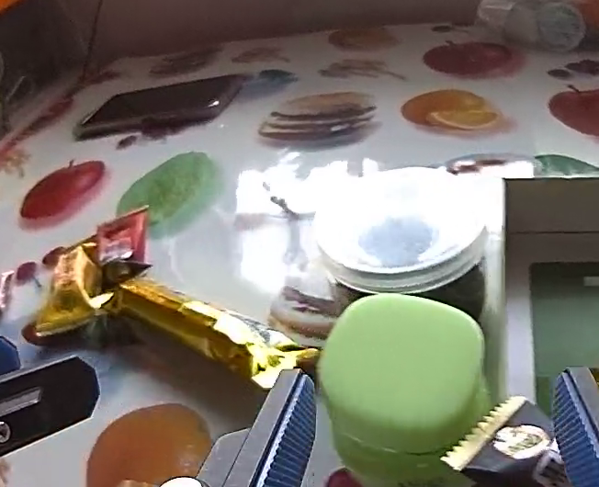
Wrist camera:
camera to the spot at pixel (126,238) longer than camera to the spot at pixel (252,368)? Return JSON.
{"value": true}
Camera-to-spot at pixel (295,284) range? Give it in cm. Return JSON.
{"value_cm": 29.7}
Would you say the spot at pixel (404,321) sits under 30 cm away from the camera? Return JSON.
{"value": true}
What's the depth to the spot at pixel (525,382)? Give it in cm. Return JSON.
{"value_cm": 21.1}
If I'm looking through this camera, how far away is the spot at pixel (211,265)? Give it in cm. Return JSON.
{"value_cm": 32.7}
